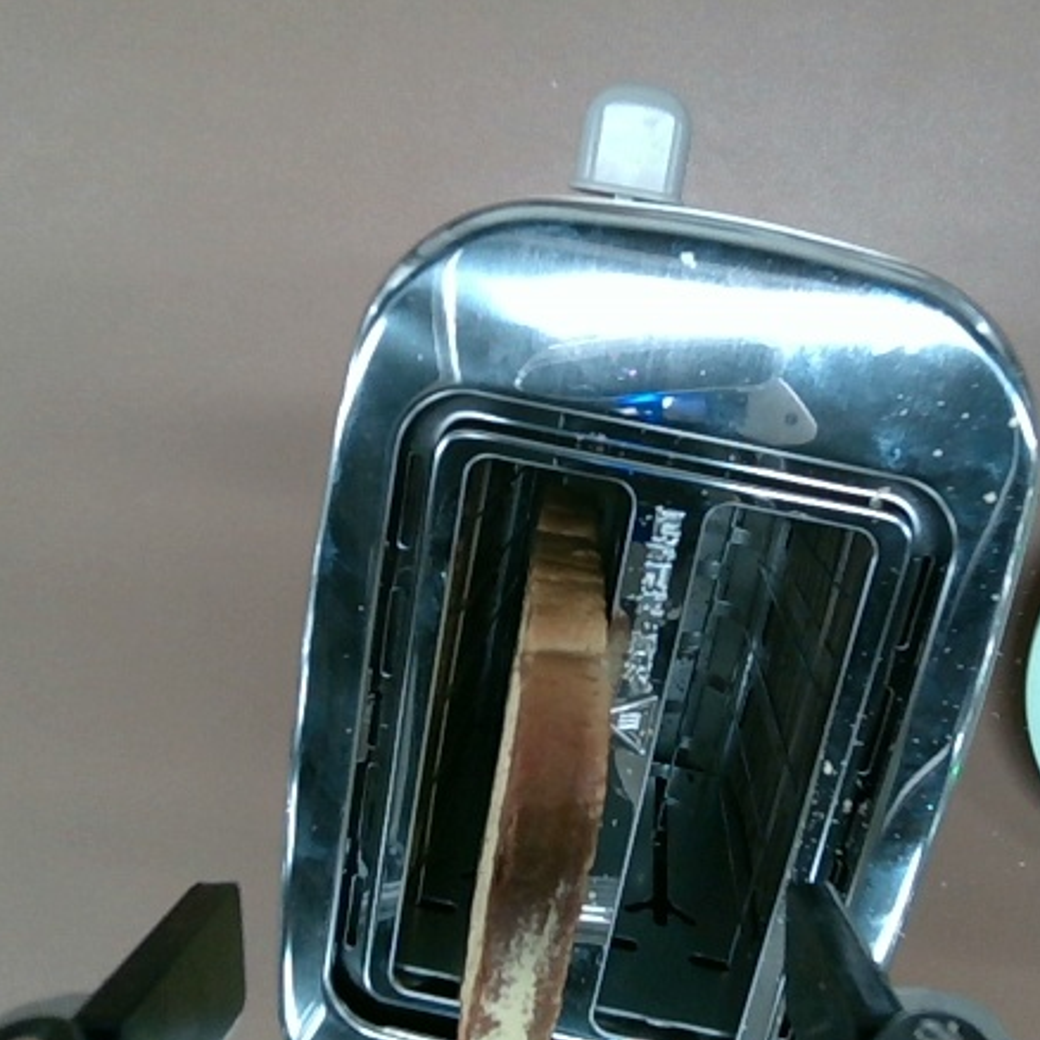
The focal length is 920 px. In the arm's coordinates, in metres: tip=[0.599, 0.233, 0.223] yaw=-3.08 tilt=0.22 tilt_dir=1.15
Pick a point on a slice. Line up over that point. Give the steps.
Slice: pixel (554, 746)
Going straight down, the gripper lands at: (520, 892)
Offset right in the image: about 0.006 m
Offset up in the image: about 0.025 m
Image right, in the arm's axes = (cos(yaw), sin(yaw)) = (cos(-3.08), sin(-3.08)) = (-0.998, -0.062)
Image up, in the arm's axes = (-sin(yaw), cos(yaw)) = (0.062, -0.998)
Move = offset right * image right + offset up * image up = 0.006 * (-0.998, -0.062) + 0.025 * (0.062, -0.998) = (-0.004, -0.025) m
New position = tip + move = (0.599, 0.233) + (-0.004, -0.025) = (0.595, 0.208) m
Length of the move = sqrt((-0.004)^2 + (-0.025)^2) = 0.025 m
Lined up already (within 0.02 m)? 0.025 >= 0.02, so no
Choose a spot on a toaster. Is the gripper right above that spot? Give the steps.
Toaster: pixel (787, 419)
Going straight down, the gripper lands at: (520, 892)
Offset right in the image: about 0.050 m
Offset up in the image: about 0.079 m
Image right, in the arm's axes = (cos(yaw), sin(yaw)) = (cos(-3.08), sin(-3.08)) = (-0.998, -0.062)
Image up, in the arm's axes = (-sin(yaw), cos(yaw)) = (0.062, -0.998)
Move = offset right * image right + offset up * image up = 0.050 * (-0.998, -0.062) + 0.079 * (0.062, -0.998) = (-0.045, -0.082) m
New position = tip + move = (0.599, 0.233) + (-0.045, -0.082) = (0.554, 0.151) m
Length of the move = sqrt((-0.045)^2 + (-0.082)^2) = 0.094 m
Lined up (within 0.02 m)? 0.094 >= 0.02, so no
